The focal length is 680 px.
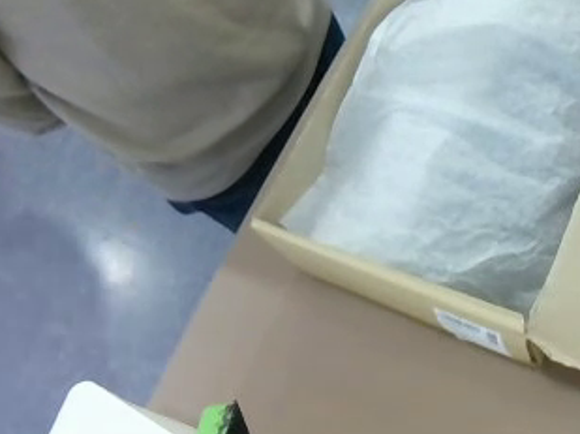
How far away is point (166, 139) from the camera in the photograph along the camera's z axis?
2.343 ft

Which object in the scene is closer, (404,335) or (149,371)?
(404,335)

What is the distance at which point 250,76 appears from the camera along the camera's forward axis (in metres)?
0.716

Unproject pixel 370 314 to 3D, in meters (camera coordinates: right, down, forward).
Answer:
(0.066, 0.082, 0.562)

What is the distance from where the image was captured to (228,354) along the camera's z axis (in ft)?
1.972

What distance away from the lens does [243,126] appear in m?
0.756

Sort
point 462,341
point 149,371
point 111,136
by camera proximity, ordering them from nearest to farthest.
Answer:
point 462,341 < point 111,136 < point 149,371

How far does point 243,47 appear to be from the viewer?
689 mm

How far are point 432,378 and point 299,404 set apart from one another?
11.4 cm

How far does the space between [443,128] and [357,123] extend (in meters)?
0.064

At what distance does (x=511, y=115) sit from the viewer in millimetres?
454

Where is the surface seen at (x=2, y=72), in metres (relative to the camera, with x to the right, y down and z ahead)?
(-0.265, -0.127, 0.579)

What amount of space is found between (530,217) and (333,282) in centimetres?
19.3

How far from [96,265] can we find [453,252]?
5.683 ft

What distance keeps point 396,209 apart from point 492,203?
0.210 feet

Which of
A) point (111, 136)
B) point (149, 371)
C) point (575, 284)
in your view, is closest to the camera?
point (575, 284)

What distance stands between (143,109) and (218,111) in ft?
0.296

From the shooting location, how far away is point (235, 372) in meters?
0.592

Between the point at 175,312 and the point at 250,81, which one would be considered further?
the point at 175,312

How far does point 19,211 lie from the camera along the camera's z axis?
226.5 centimetres

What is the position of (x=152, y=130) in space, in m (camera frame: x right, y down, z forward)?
(-0.143, -0.088, 0.695)

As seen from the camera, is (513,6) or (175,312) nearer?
(513,6)

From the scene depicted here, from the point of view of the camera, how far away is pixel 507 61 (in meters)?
0.464
